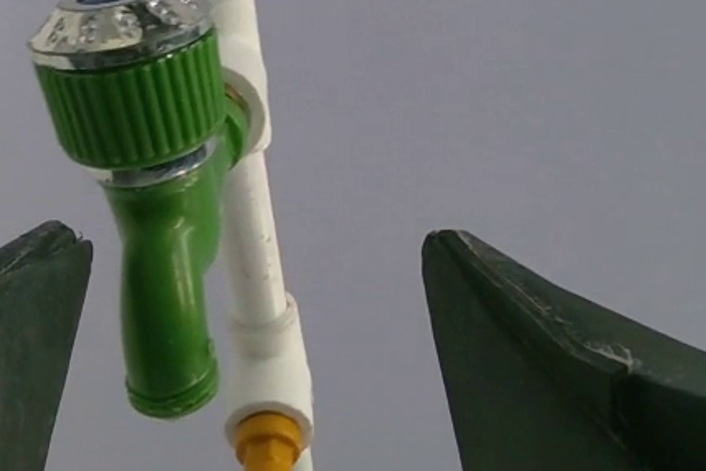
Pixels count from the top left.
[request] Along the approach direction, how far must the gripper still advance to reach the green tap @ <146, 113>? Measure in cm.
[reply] 1.3 centimeters
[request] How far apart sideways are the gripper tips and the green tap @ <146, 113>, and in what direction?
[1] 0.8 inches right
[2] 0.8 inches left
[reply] [2]
